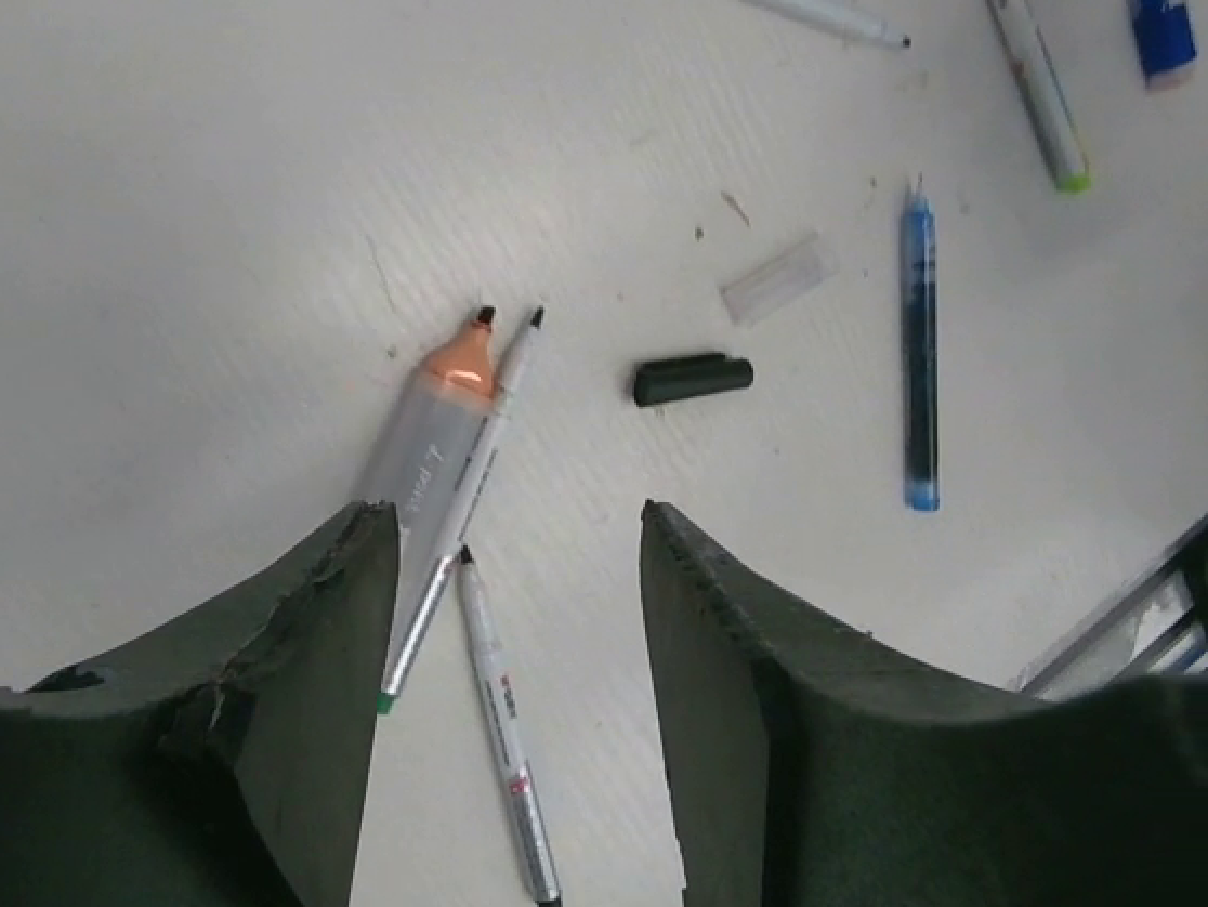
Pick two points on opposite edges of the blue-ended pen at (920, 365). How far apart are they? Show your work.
Real size ≈ 12.2 cm
Endpoints: (918, 180), (922, 509)
Size in the image = √((922 - 918)² + (509 - 180)²) = 329 px
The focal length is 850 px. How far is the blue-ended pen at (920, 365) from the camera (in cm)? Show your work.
Depth = focal length × real size / size in the image = 850 × 12.2 / 329 = 31.5 cm
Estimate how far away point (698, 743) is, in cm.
9.8
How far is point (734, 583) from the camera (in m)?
0.102
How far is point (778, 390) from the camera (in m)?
0.300
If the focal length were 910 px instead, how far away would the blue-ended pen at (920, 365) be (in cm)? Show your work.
Depth = focal length × real size / size in the image = 910 × 12.2 / 329 = 33.7 cm
